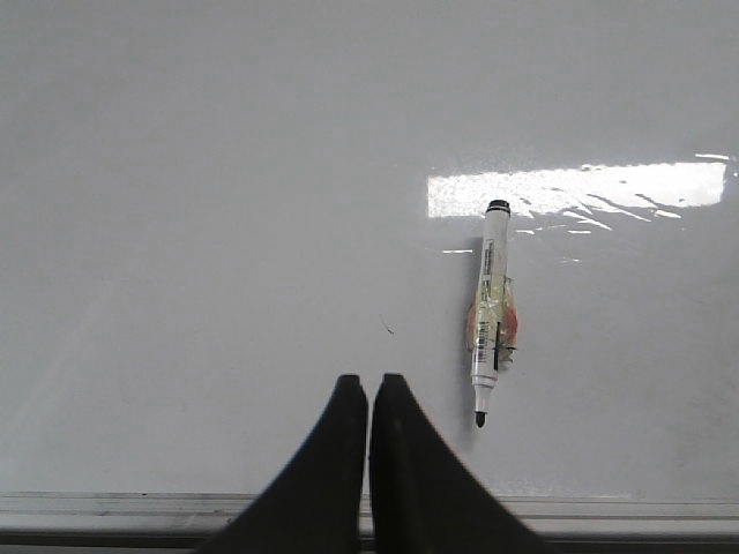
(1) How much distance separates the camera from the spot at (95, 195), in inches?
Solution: 15.3
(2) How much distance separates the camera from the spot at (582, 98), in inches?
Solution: 16.3
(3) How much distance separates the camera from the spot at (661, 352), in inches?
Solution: 13.4
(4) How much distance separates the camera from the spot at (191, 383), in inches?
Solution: 13.2
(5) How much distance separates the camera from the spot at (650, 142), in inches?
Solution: 15.7
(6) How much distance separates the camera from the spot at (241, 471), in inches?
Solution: 12.4
